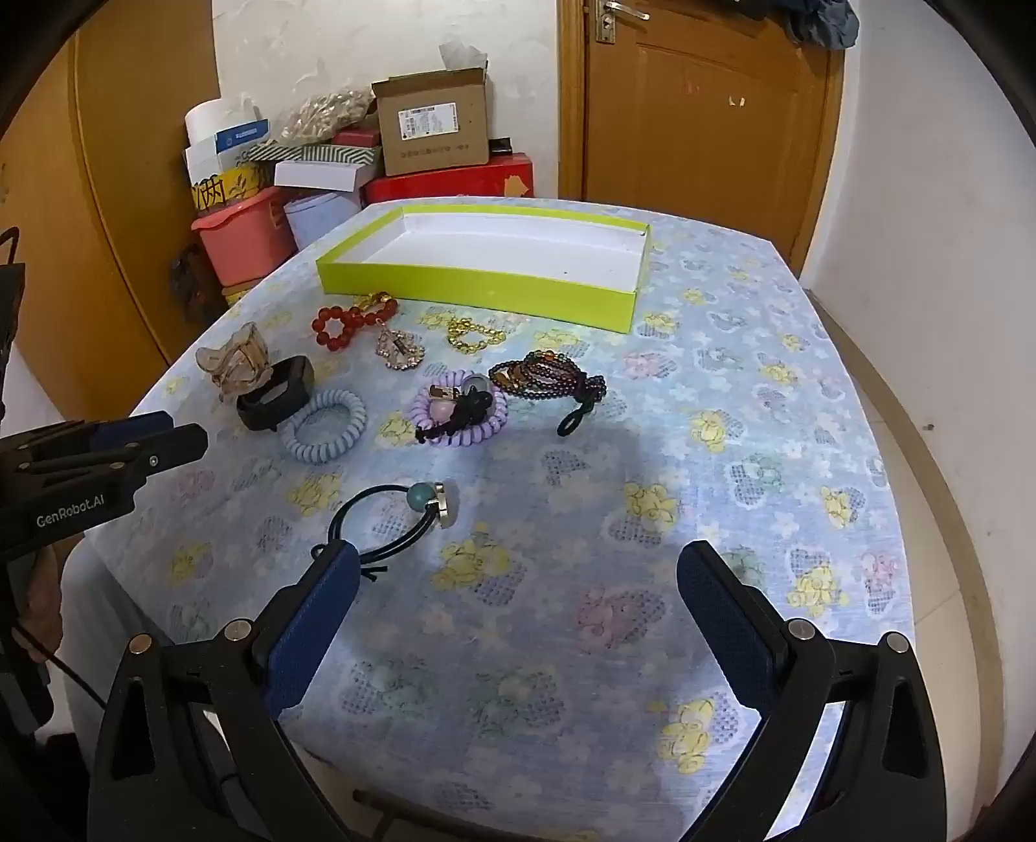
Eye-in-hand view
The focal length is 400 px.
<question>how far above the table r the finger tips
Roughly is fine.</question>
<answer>35 mm</answer>
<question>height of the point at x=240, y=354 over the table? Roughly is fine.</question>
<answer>40 mm</answer>
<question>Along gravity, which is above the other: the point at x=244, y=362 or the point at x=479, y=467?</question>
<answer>the point at x=244, y=362</answer>
